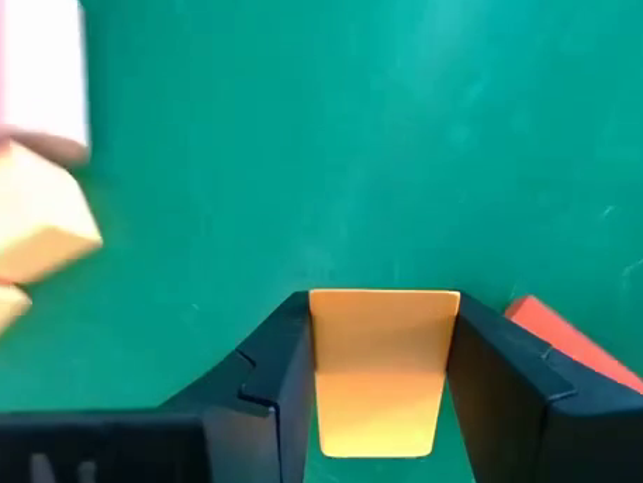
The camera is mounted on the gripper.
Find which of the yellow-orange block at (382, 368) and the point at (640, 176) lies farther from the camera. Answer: The point at (640, 176) is deeper.
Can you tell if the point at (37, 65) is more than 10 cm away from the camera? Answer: Yes
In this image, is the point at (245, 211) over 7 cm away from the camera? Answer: Yes
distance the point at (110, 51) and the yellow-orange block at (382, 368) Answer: 15.9 cm or so.
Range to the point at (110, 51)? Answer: It's about 17.7 cm away.
